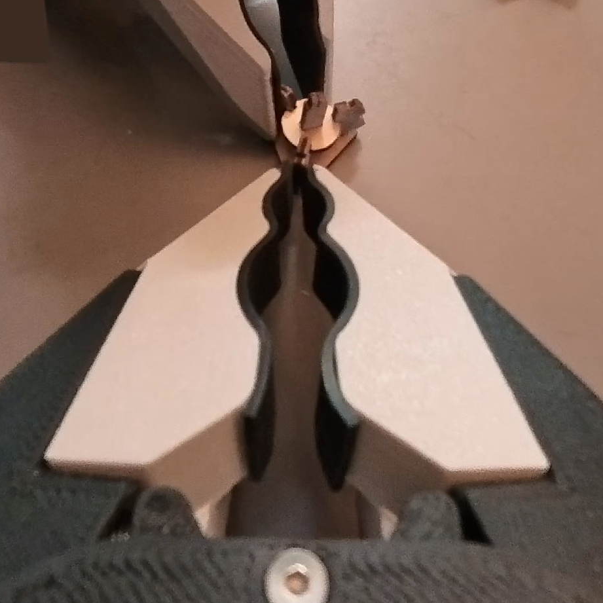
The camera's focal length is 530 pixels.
Prompt: Depth reading at the assembly seen at column 321, row 128? (Unit: meters)
Response: Roughly 0.151 m.

Prompt: Depth reading at pixel column 144, row 106? (Unit: meters)
Response: Roughly 0.164 m.

Prompt: Depth reading at pixel column 12, row 420? (Unit: meters)
Response: Roughly 0.072 m.

Prompt: Depth reading at pixel column 177, row 314? (Unit: meters)
Response: Roughly 0.087 m.

Prompt: Depth reading at pixel column 448, row 161? (Unit: meters)
Response: Roughly 0.164 m.

